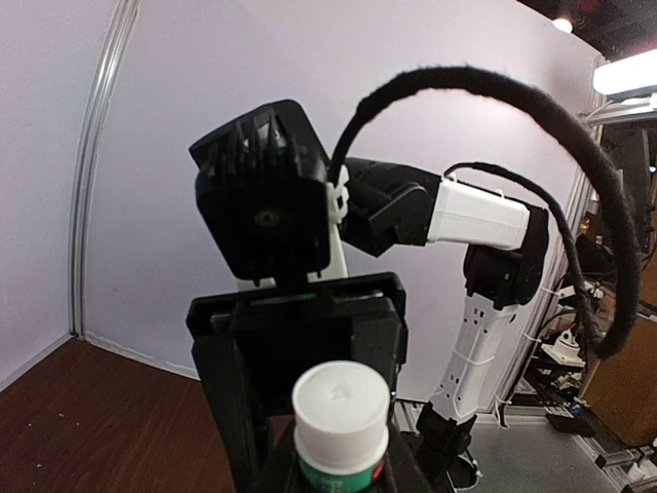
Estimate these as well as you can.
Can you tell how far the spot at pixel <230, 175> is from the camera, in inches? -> Somewhere near 3.2 inches.
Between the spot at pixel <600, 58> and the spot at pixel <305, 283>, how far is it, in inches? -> Straight line: 34.9 inches.
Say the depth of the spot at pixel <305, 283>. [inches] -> Maybe 6.3 inches.
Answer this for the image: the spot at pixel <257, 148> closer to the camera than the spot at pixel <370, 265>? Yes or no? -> yes
